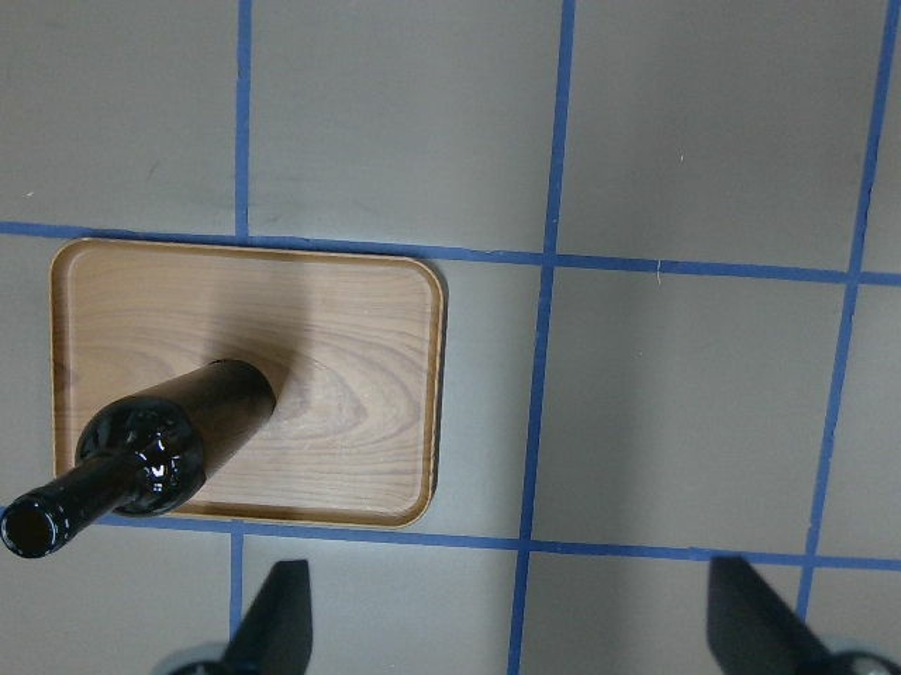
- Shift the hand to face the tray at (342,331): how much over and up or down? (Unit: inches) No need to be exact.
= left 4, up 1
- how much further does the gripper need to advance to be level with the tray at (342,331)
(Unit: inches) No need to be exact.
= 14
